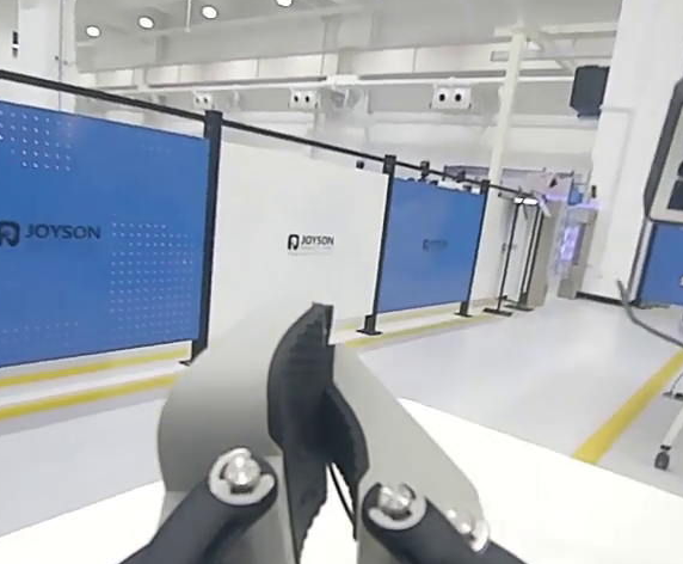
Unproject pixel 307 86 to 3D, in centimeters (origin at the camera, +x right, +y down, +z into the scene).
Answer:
(-33.2, -189.5, 577.3)

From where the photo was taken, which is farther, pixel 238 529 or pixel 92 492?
pixel 92 492

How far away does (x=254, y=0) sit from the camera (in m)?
5.745

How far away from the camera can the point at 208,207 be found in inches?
101.13

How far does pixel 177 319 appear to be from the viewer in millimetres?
2558

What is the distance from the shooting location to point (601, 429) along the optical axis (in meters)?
2.331

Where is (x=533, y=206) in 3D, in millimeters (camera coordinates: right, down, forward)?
(1580, -618, 4861)

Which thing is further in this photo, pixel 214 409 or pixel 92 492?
pixel 92 492

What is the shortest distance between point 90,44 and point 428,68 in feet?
11.062

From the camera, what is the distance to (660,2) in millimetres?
3712

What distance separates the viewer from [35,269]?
6.609 ft

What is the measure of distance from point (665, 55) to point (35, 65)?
5154 millimetres

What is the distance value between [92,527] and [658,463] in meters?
2.092

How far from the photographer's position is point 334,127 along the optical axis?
19.197 feet

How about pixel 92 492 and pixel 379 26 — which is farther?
pixel 379 26

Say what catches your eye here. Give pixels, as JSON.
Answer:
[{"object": "thin strip", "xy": [344, 494]}]

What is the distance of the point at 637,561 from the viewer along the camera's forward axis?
474mm

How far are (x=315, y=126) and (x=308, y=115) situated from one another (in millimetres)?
130
